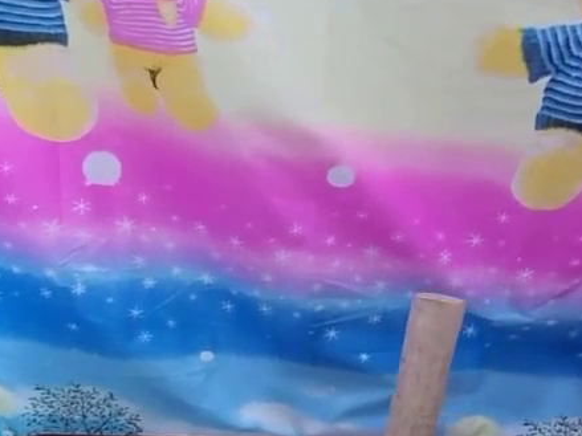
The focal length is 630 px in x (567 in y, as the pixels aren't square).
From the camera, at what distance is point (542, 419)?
2.528 feet

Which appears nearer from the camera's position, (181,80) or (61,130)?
(181,80)

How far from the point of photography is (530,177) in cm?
62.4

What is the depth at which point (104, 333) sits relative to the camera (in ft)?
2.404

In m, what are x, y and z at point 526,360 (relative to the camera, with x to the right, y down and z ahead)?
(0.299, 0.200, 0.755)

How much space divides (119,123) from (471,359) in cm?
51.1

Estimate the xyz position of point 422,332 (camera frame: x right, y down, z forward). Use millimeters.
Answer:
(82, 79, 381)

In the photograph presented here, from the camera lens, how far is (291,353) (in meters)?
0.739

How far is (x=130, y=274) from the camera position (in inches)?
28.42

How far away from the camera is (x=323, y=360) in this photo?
74.9 centimetres

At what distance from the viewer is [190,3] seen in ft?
1.898

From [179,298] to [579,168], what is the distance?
18.25 inches

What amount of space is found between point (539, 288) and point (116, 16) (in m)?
0.524

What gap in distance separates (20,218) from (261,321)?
0.905 ft

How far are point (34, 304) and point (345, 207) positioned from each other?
1.205ft

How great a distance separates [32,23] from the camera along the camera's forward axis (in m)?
0.656

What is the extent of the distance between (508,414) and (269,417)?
317 millimetres

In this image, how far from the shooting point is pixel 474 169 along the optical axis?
0.631 meters

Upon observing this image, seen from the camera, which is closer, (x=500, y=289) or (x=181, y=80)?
(x=181, y=80)

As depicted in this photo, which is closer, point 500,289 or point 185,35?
point 185,35

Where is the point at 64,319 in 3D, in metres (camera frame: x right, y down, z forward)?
(-0.253, 0.128, 0.723)
